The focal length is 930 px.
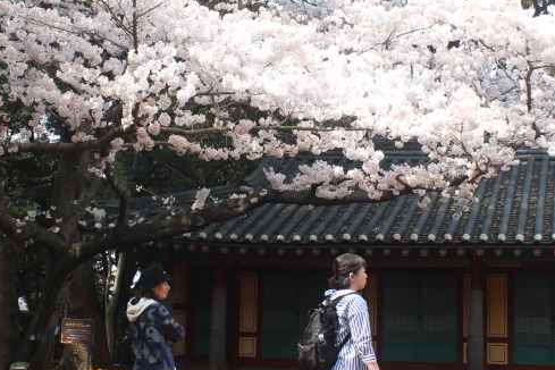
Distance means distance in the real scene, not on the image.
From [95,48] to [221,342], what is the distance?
31.2ft

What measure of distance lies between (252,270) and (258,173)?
2319 millimetres

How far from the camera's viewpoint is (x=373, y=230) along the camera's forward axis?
16.7 meters

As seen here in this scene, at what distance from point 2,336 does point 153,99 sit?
22.8ft

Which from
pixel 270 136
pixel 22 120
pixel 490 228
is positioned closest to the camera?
pixel 270 136

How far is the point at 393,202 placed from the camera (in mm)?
18386

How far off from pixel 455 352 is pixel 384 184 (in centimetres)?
734

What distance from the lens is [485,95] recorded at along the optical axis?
12.2 m

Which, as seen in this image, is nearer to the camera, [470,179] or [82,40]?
[82,40]

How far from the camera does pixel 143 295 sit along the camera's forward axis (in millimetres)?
6685

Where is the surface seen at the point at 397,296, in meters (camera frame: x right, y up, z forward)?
(2.35, -2.18, 18.30)

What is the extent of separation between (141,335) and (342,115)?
4.21 m

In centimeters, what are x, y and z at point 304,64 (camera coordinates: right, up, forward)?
(28, 124, 950)

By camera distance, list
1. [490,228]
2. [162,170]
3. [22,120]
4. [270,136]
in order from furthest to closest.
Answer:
[162,170] → [490,228] → [22,120] → [270,136]

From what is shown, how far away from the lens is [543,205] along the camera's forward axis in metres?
17.0

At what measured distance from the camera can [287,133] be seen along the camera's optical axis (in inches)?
602

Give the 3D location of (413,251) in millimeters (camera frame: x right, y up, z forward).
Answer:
(2427, -1178, 16638)

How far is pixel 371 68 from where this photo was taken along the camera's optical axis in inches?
428

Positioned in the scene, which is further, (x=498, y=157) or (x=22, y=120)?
(x=22, y=120)

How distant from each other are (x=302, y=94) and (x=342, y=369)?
12.4 feet

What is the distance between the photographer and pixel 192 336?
19.1 m

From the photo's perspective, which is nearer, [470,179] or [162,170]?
[470,179]

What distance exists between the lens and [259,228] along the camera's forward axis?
1747cm
